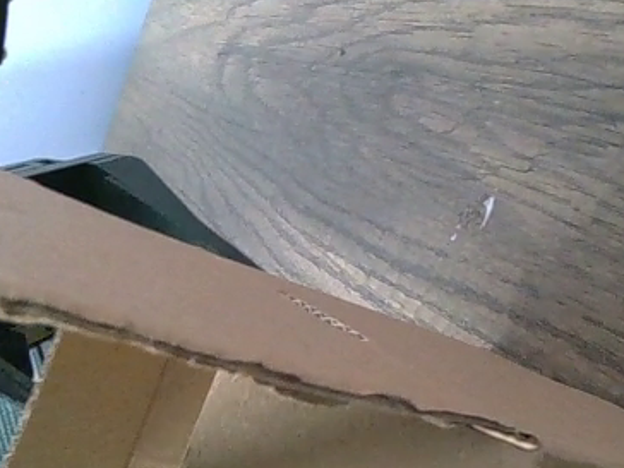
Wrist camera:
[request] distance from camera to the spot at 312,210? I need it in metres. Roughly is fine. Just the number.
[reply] 0.33
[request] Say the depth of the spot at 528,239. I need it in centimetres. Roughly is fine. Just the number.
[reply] 22
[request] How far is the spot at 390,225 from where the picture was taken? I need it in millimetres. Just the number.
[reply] 282
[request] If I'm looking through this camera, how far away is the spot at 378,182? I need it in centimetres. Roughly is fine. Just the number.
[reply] 30
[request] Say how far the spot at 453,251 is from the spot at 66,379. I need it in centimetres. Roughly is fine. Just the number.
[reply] 16
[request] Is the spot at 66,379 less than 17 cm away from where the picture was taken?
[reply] Yes
